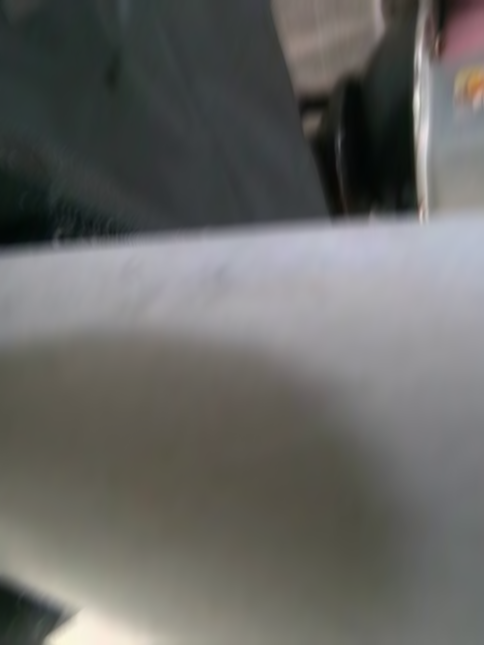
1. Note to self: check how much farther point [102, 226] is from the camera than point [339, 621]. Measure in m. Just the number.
0.020
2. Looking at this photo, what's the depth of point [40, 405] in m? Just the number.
0.060
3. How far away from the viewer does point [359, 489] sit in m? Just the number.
0.047
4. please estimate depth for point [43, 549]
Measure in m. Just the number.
0.061
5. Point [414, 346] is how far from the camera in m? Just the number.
0.048
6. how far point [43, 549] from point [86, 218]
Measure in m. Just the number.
0.048
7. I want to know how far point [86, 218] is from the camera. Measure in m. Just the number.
0.067
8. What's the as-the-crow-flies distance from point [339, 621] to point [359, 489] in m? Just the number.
0.015
